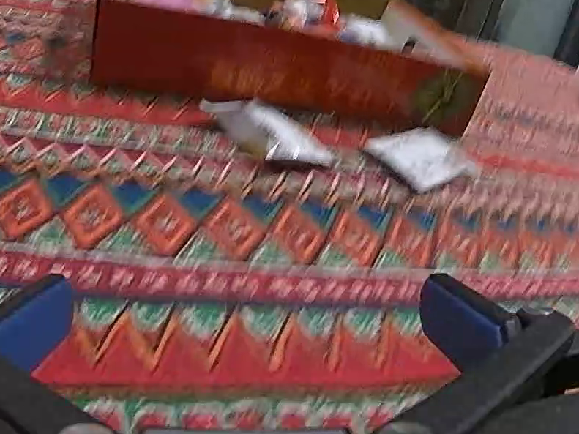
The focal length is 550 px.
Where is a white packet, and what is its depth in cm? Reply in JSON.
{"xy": [262, 130], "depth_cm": 35.3}
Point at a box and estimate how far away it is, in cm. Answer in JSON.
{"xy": [144, 47], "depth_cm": 37.6}
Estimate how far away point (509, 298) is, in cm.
27.7
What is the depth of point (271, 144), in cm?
34.5
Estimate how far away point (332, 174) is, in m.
0.357
